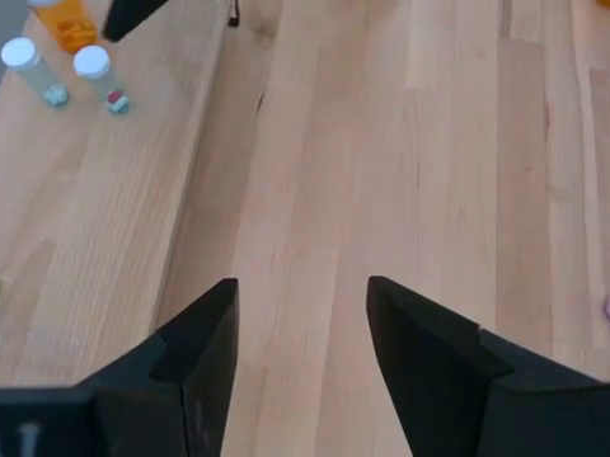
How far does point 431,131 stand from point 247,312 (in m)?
0.256

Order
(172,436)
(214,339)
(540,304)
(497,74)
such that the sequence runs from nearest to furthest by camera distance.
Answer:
(172,436)
(214,339)
(540,304)
(497,74)

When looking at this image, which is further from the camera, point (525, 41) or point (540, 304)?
point (525, 41)

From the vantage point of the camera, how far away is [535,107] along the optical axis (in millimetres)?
440

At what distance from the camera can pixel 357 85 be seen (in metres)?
0.436

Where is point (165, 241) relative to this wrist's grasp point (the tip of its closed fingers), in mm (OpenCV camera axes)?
(-115, -7, 218)

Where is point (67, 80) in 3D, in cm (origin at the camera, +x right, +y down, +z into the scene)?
(-22.4, -14.0, 36.8)

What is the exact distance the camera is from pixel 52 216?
0.327m

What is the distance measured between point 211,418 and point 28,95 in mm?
407

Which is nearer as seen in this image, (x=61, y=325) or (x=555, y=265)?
(x=61, y=325)

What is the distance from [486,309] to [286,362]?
18.1 centimetres

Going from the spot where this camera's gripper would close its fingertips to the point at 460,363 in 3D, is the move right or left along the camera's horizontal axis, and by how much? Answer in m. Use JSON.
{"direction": "right", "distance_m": 0.024}

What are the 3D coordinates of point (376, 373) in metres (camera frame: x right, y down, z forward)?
(0.059, 0.122, 0.350)

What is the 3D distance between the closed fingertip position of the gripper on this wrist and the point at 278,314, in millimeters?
258

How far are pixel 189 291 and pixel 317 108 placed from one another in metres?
0.223

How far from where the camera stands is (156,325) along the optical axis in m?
0.347

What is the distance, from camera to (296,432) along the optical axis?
332 millimetres

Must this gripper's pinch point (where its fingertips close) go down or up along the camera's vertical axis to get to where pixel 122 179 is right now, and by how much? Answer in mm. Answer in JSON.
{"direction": "up", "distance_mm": 60}

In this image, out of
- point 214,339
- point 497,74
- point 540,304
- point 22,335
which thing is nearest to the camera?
point 214,339

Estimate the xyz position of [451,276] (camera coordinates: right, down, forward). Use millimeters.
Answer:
(131, 43, 380)

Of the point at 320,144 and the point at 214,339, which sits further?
the point at 320,144

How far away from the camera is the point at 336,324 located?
360 mm

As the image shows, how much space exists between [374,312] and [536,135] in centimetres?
40.8

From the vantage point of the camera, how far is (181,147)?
354 millimetres

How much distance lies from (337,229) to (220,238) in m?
0.109

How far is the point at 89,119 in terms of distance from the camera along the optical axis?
1.170ft

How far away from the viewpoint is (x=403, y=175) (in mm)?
408
